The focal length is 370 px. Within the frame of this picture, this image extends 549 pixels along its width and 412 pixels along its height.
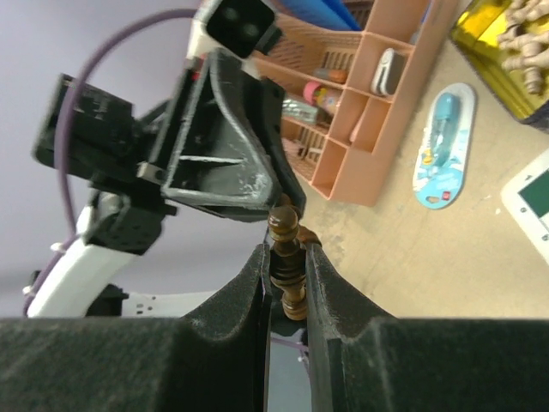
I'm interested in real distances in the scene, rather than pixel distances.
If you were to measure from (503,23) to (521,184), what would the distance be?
0.644ft

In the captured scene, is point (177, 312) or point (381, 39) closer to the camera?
point (381, 39)

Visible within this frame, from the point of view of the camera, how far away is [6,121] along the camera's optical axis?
2.149ft

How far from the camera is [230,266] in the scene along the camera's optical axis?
0.921m

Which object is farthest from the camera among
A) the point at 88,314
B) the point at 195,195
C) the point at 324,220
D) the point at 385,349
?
the point at 324,220

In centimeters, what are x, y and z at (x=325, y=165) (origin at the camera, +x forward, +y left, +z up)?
(60.3, -8.3, 6.6)

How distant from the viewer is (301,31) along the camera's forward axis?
2.370 ft

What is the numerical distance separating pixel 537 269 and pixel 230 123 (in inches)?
13.72

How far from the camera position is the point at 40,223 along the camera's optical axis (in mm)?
731

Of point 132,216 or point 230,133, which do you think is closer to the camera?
point 230,133

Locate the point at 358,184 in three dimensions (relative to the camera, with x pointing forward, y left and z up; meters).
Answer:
(0.572, -0.131, 0.034)

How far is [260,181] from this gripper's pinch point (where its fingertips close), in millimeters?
48

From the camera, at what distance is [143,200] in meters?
0.327

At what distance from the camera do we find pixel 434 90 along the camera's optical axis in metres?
0.521

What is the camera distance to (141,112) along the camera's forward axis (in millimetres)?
726

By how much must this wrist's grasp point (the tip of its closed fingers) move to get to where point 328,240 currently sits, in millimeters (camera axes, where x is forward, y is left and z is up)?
(549, -97, -48)

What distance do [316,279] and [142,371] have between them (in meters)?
0.073

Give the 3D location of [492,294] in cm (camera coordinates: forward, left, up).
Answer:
(40.4, -24.6, -10.0)

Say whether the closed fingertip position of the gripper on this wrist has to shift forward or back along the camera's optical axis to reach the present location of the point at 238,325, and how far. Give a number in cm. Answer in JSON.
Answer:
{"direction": "back", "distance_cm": 8.1}

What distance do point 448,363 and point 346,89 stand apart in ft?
1.868

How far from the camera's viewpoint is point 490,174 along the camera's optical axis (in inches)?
16.81

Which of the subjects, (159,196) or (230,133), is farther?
(159,196)

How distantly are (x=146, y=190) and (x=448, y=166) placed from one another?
37.3 cm

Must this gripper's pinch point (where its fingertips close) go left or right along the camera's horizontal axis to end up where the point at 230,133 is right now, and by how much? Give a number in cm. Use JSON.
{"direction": "left", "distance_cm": 3.2}

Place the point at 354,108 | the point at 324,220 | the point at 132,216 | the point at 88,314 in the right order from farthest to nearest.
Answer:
the point at 324,220 > the point at 354,108 > the point at 88,314 > the point at 132,216

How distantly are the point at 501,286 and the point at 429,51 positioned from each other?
33.3 cm

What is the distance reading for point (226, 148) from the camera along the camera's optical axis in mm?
216
